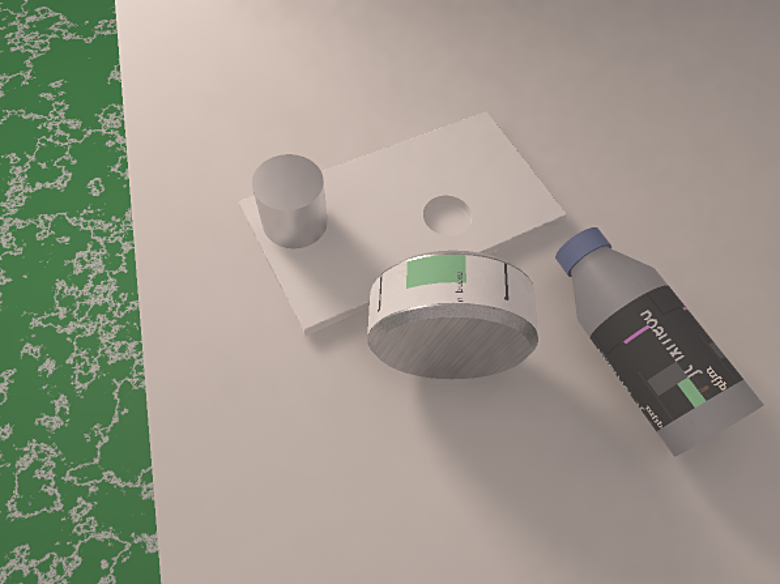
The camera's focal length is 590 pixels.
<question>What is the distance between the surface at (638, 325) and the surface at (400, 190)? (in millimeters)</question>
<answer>170</answer>
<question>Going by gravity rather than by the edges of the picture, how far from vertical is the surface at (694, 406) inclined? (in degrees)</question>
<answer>51</answer>
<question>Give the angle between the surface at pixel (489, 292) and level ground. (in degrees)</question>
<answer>16</answer>
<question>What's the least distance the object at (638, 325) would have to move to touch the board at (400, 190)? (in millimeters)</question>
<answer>29</answer>
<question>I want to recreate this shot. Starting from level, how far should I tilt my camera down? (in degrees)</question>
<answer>61</answer>
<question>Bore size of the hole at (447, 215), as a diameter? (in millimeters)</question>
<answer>31</answer>
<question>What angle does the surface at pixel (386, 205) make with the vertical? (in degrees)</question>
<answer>90</answer>
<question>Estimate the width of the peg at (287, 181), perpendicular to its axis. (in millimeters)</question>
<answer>39</answer>
